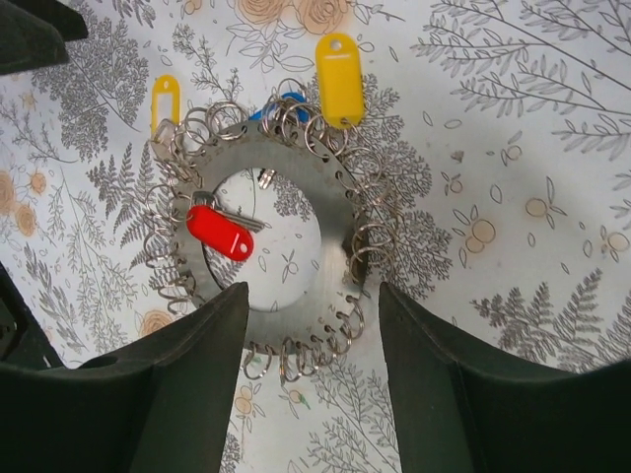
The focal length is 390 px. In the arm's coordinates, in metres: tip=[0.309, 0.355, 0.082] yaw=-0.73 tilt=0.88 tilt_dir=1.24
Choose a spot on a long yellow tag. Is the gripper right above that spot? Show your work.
Long yellow tag: pixel (165, 86)
Where the gripper would land: (362, 269)
Gap right in the picture ≈ -0.137 m
Gap up in the picture ≈ 0.112 m
Picture right, in the arm's axes = (cos(yaw), sin(yaw)) = (cos(-0.73), sin(-0.73)) = (0.745, -0.667)
Picture up, in the arm's axes = (-sin(yaw), cos(yaw)) = (0.667, 0.745)
Move = gap right × picture right + gap up × picture up = -0.137 × (0.745, -0.667) + 0.112 × (0.667, 0.745) = (-0.027, 0.175) m
New position = tip + move = (0.309, 0.355) + (-0.027, 0.175) = (0.282, 0.530) m
Length of the move = √((-0.027)² + 0.175²) = 0.177 m
Lined up (within 0.02 m)? 0.177 ≥ 0.02, so no
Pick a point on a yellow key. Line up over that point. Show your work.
Yellow key: pixel (338, 66)
Where the gripper would land: (362, 269)
Gap right in the picture ≈ -0.011 m
Gap up in the picture ≈ 0.103 m
Picture right, in the arm's axes = (cos(yaw), sin(yaw)) = (cos(-0.73), sin(-0.73)) = (0.745, -0.667)
Picture up, in the arm's axes = (-sin(yaw), cos(yaw)) = (0.667, 0.745)
Move = gap right × picture right + gap up × picture up = -0.011 × (0.745, -0.667) + 0.103 × (0.667, 0.745) = (0.061, 0.084) m
New position = tip + move = (0.309, 0.355) + (0.061, 0.084) = (0.370, 0.439) m
Length of the move = √(0.061² + 0.084²) = 0.104 m
Lined up already (within 0.02 m)? 0.104 ≥ 0.02, so no
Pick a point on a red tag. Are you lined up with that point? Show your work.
Red tag: pixel (209, 226)
Where the gripper would land: (362, 269)
Gap right in the picture ≈ -0.099 m
Gap up in the picture ≈ 0.021 m
Picture right, in the arm's axes = (cos(yaw), sin(yaw)) = (cos(-0.73), sin(-0.73)) = (0.745, -0.667)
Picture up, in the arm's axes = (-sin(yaw), cos(yaw)) = (0.667, 0.745)
Move = gap right × picture right + gap up × picture up = -0.099 × (0.745, -0.667) + 0.021 × (0.667, 0.745) = (-0.060, 0.082) m
New position = tip + move = (0.309, 0.355) + (-0.060, 0.082) = (0.249, 0.437) m
Length of the move = √((-0.060)² + 0.082²) = 0.102 m
Lined up (within 0.02 m)? 0.102 ≥ 0.02, so no
